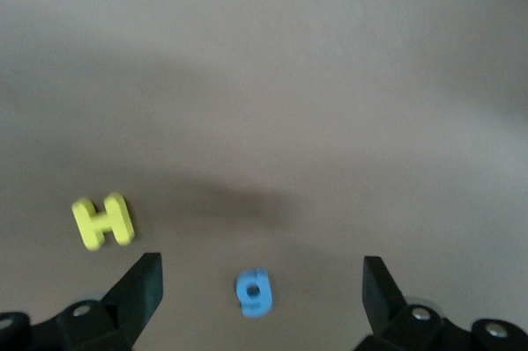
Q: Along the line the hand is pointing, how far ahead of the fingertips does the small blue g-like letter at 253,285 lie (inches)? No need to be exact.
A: around 3 in
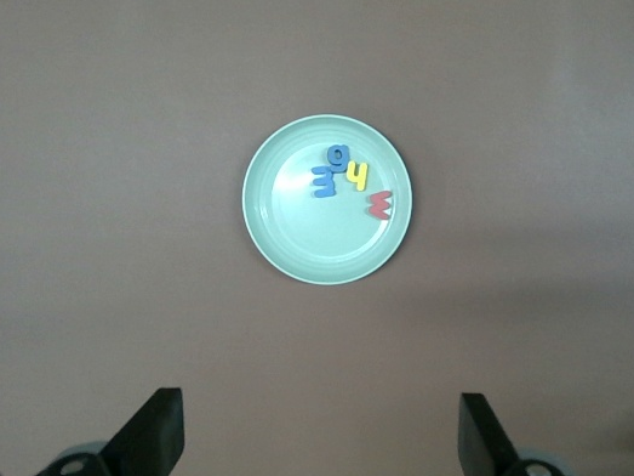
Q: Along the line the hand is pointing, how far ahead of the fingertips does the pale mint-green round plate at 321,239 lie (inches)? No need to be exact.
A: around 16 in
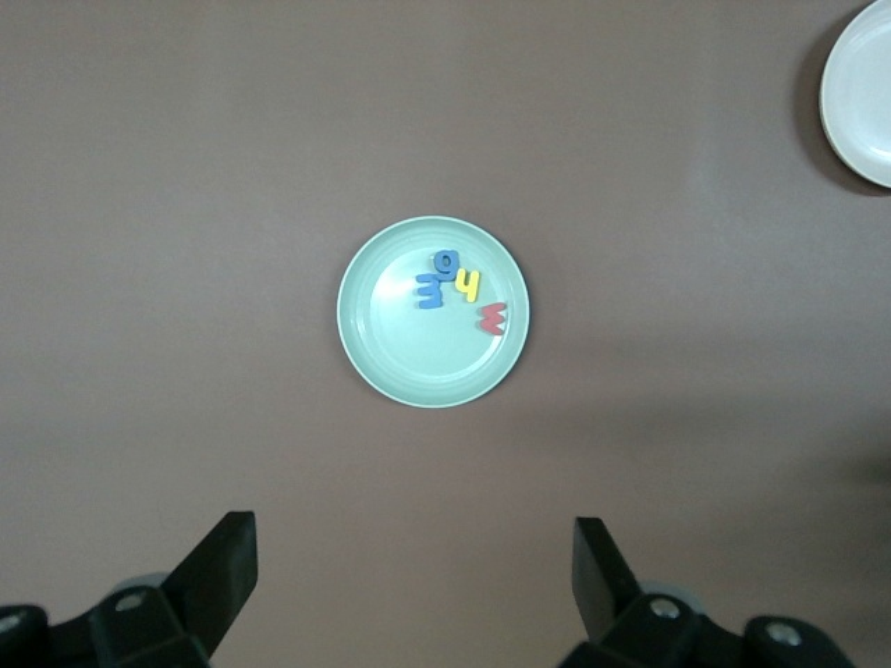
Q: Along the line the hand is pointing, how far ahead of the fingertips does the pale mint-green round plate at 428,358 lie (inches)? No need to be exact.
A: around 17 in
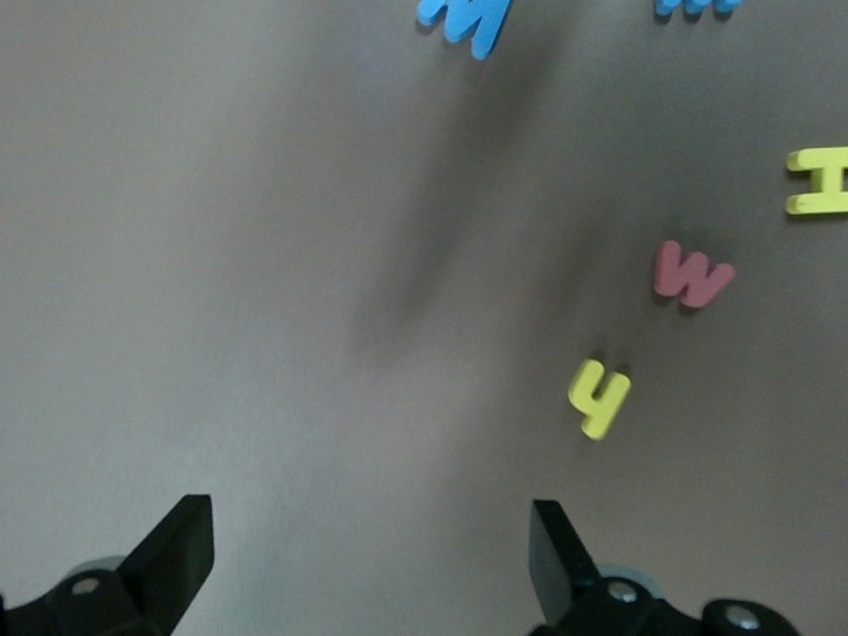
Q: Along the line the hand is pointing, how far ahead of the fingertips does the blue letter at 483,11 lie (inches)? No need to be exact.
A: around 4 in
